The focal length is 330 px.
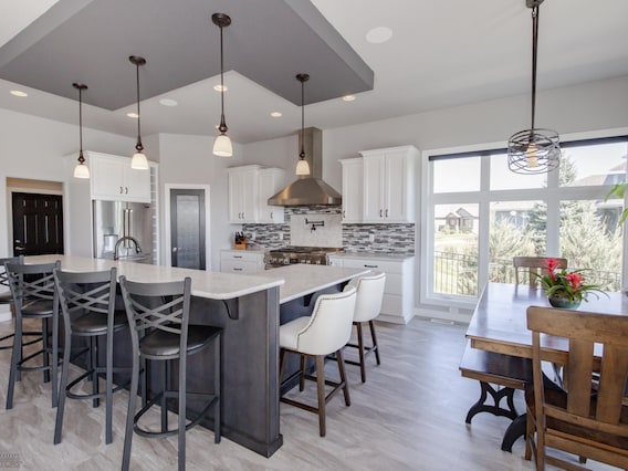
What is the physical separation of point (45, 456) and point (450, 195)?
472 centimetres

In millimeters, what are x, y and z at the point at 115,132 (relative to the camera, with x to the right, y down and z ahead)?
(-3229, -1681, 5326)

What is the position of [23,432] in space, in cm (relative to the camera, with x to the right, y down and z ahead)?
(-185, 126, 208)

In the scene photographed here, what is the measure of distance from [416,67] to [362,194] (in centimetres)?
192

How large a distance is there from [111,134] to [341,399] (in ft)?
17.7

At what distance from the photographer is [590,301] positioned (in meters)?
2.36

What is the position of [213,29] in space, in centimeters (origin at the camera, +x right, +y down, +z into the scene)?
(-72, -149, 238)

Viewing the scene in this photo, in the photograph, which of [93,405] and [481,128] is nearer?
[93,405]

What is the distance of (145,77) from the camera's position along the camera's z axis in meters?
3.17

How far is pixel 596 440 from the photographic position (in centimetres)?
143

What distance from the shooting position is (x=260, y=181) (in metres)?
5.78

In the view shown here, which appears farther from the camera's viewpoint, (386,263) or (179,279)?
(386,263)

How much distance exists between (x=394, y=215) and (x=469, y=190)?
1.05 meters

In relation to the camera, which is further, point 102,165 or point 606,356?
point 102,165

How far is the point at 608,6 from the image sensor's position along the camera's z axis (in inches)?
93.3

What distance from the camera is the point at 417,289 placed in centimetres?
474

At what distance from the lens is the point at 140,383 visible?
235 cm

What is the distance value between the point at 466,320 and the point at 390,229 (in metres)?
1.57

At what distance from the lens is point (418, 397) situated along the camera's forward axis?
2.58 meters

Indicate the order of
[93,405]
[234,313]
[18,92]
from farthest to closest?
[18,92] > [93,405] > [234,313]

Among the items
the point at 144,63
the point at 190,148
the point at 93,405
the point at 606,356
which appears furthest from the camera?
the point at 190,148

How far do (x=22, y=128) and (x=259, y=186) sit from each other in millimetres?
3367

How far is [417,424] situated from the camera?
224 cm
